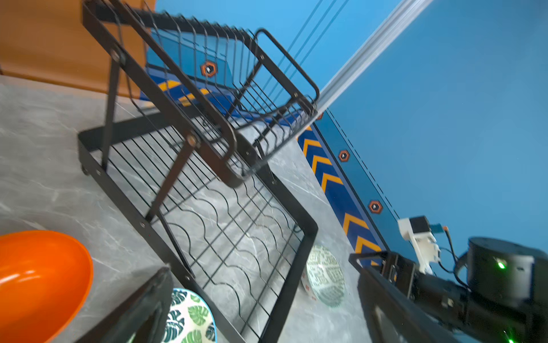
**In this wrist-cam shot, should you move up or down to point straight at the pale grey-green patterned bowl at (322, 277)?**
Down.

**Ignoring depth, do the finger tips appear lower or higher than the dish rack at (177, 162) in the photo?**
Lower.

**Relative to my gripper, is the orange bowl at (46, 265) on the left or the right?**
Left.

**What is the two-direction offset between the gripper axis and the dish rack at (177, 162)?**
8.7 cm left, 0.9 cm up.

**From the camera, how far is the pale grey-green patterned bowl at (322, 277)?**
47.2 cm.

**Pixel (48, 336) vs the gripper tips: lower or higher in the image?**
Lower.

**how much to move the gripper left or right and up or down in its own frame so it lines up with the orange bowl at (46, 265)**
26.0 cm left, 10.8 cm down.

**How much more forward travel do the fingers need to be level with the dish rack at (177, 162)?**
10.6 cm.

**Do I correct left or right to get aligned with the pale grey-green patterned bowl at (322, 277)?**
Right.

